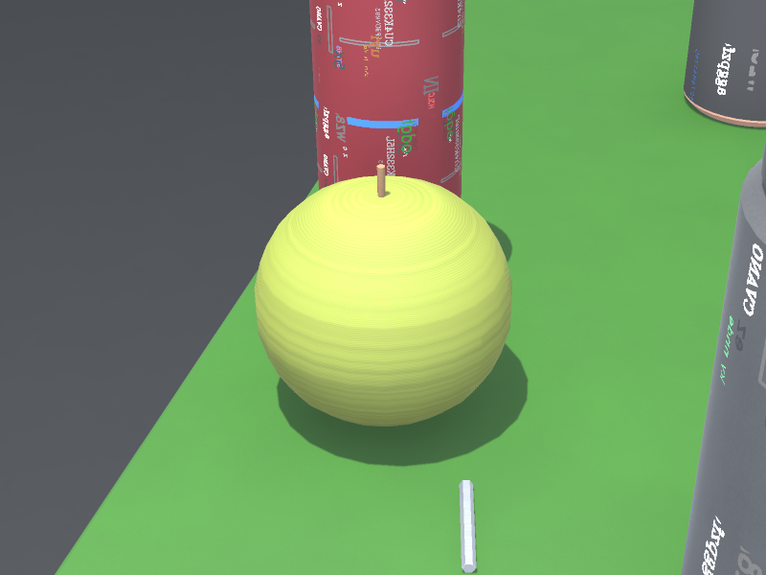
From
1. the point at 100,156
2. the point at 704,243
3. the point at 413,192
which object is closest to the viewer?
the point at 413,192

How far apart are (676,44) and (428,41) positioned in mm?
314

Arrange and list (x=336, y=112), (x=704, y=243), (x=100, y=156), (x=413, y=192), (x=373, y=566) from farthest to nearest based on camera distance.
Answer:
(x=100, y=156), (x=704, y=243), (x=336, y=112), (x=413, y=192), (x=373, y=566)

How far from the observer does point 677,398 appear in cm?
42.9

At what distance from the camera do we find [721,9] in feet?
1.899

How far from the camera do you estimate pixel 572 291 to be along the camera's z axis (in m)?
0.485

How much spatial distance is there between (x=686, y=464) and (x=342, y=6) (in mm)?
184

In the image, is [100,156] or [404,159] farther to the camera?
[100,156]

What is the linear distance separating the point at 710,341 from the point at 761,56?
0.184 metres

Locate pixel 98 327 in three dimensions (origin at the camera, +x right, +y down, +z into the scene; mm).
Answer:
(-348, 49, 1541)

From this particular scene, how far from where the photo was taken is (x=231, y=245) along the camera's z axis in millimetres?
1697

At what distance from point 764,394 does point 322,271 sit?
0.144 m

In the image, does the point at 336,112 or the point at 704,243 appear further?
the point at 704,243

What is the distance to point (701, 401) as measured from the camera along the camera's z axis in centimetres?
42.7

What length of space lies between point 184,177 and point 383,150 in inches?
57.65

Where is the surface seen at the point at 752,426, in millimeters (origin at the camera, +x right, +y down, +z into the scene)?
(84, 32, 287)

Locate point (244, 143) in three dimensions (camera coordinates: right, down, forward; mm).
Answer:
(-214, -223, 1955)

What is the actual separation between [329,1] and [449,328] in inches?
4.61

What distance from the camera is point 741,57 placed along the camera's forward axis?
583 millimetres

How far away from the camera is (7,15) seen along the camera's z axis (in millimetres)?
2431

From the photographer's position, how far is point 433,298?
374mm

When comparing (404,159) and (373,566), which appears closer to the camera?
(373,566)

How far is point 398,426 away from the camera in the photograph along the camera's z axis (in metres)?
0.419
